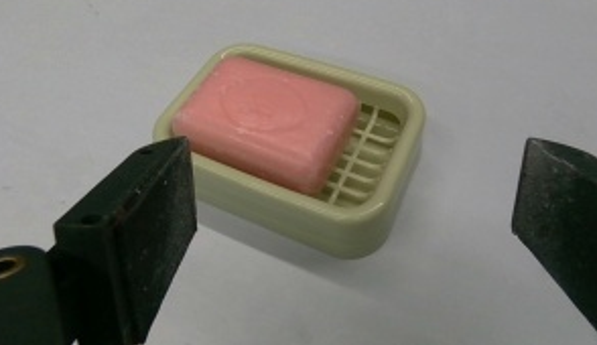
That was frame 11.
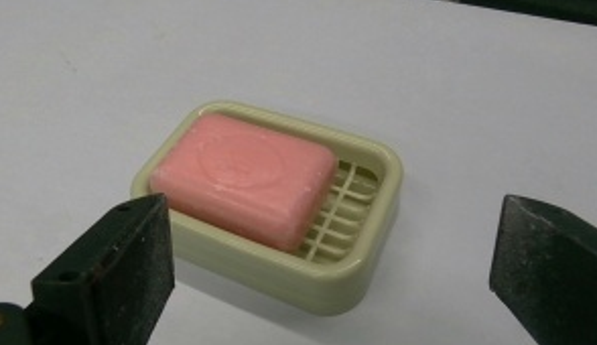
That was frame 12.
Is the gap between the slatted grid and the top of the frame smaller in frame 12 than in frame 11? no
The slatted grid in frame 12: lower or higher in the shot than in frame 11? lower
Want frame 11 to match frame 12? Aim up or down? up
